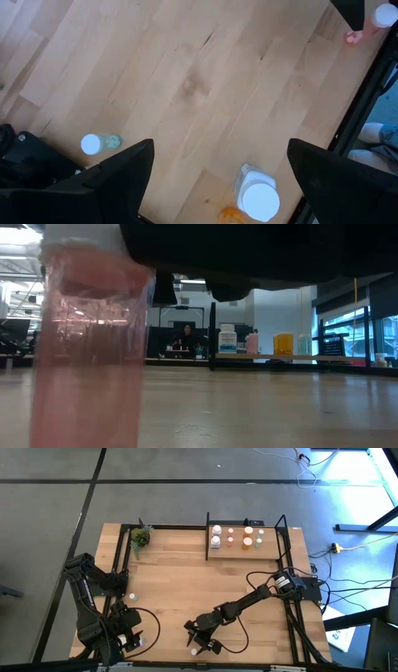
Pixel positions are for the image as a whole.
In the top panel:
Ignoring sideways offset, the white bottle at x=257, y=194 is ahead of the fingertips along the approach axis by 7.5 centimetres.
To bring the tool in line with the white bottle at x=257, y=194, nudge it right.
